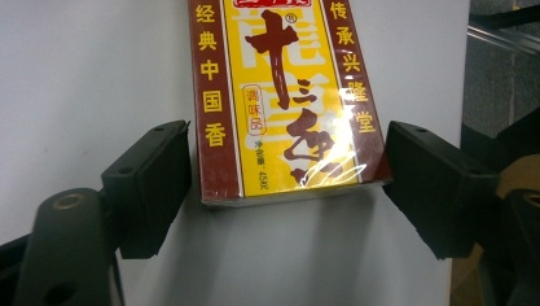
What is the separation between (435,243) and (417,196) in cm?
1.3

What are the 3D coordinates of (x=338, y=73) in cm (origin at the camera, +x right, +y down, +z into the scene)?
(2.3, -2.7, 9.6)

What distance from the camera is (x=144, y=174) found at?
63mm

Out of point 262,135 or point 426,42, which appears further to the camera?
point 426,42

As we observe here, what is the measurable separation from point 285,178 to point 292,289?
0.042 m

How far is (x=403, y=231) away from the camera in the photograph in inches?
4.24

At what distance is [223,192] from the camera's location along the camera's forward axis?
0.080 metres

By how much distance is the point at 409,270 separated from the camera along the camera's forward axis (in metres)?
0.104

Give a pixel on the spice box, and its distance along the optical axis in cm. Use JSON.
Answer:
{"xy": [286, 94], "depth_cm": 9.1}

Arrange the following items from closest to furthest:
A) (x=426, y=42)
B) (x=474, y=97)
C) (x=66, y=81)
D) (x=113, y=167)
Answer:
(x=113, y=167) → (x=66, y=81) → (x=426, y=42) → (x=474, y=97)

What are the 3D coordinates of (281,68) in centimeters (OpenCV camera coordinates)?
(0.4, -2.8, 9.4)

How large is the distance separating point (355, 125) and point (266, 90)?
0.031m

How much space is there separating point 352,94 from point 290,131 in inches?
1.02

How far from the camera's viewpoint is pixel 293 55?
95 millimetres

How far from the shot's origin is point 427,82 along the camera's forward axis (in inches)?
5.07

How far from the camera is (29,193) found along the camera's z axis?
0.095 m

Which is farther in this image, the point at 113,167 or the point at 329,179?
the point at 329,179

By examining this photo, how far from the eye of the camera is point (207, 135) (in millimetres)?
84
